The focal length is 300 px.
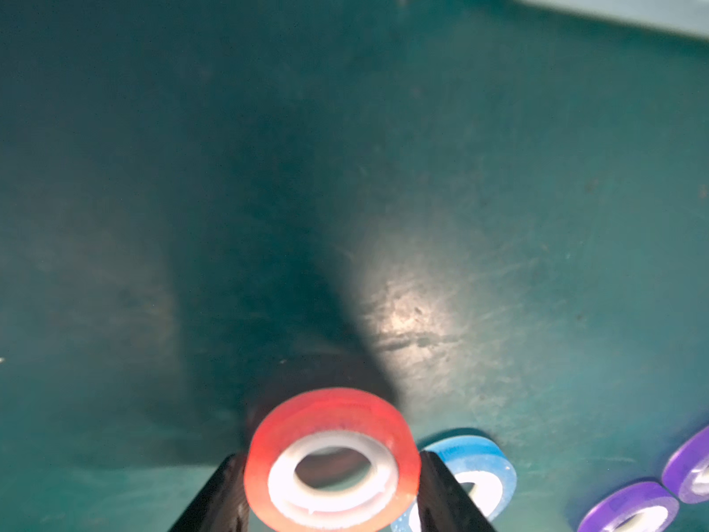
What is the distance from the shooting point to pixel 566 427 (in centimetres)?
12.8

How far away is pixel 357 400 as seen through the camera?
0.084 metres

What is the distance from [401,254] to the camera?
0.256 feet

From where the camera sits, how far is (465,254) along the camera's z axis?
3.26 inches

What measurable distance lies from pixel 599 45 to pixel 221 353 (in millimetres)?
111

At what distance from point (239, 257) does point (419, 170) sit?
4.6 cm

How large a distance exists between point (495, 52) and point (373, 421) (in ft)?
0.288

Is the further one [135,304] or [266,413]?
[266,413]

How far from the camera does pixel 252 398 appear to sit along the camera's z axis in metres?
0.084

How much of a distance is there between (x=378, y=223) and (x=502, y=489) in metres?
0.122

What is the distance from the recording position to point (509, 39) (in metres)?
0.065

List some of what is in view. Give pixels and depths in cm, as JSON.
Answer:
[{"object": "red tape roll", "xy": [321, 415], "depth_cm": 8.0}]

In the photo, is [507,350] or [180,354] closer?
[180,354]

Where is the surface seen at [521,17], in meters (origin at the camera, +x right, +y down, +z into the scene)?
(0.033, -0.047, 0.064)

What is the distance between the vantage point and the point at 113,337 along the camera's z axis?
6.8cm

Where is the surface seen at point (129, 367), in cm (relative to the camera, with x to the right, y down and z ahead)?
(-5.8, 2.4, 7.2)

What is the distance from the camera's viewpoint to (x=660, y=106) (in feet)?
0.261

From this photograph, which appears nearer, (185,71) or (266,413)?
(185,71)
